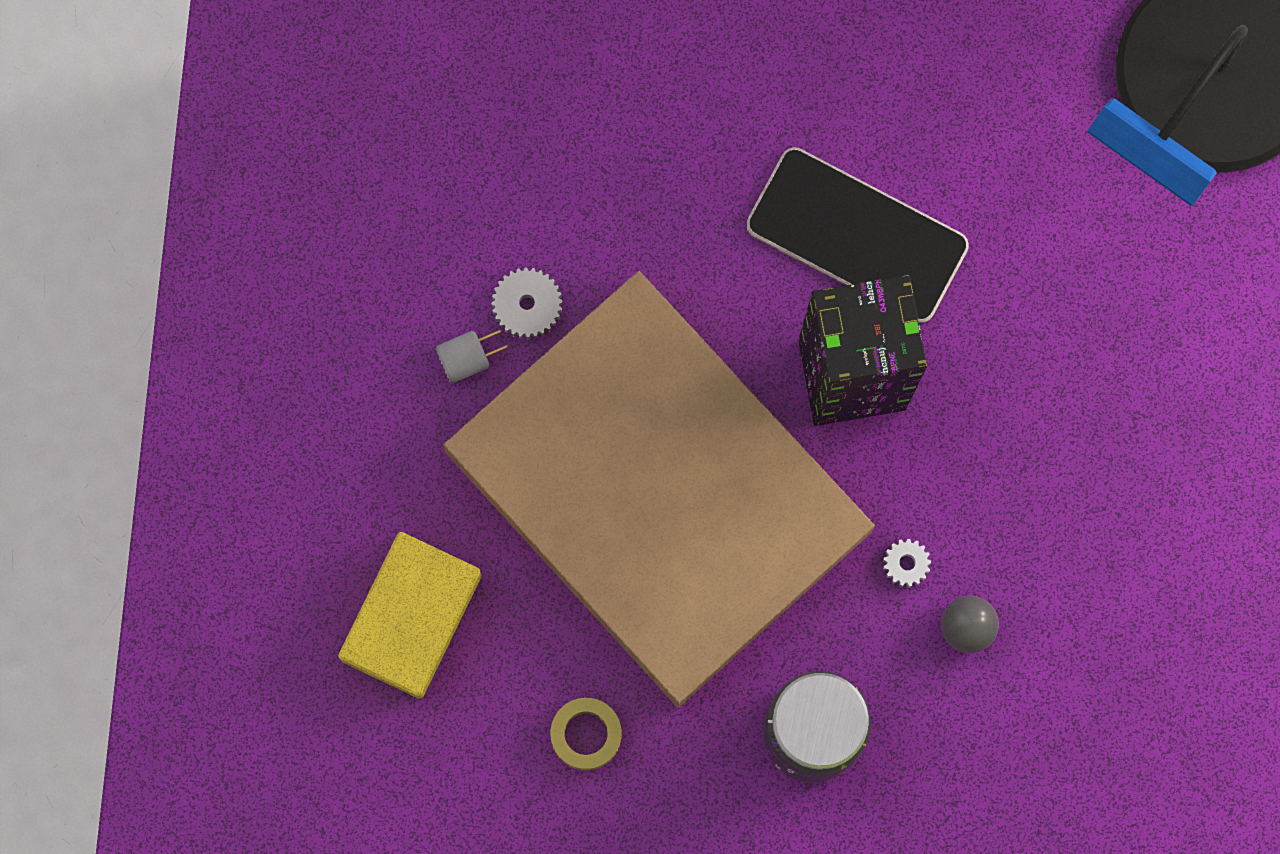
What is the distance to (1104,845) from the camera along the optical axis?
111.66 inches

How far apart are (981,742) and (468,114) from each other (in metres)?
0.612

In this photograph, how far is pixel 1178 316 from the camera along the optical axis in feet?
9.512

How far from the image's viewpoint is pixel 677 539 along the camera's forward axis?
9.273 feet

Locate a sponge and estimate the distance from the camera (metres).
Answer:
(410,615), 2.821 metres

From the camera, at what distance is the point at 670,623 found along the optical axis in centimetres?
281.7

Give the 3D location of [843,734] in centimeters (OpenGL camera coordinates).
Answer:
(14.5, -21.9, -273.0)

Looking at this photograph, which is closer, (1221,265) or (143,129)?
(1221,265)

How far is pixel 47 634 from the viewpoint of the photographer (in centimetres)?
373.0

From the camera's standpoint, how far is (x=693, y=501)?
2831 millimetres

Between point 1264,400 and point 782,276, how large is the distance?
14.75 inches

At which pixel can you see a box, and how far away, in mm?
[658,488], 2832 mm

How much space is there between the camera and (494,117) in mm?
2918

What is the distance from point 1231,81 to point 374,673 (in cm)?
78.7

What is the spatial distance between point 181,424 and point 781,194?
0.484 m

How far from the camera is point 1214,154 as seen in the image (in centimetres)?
290.1

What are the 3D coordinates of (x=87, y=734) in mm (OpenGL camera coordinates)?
(-535, -298, -3715)
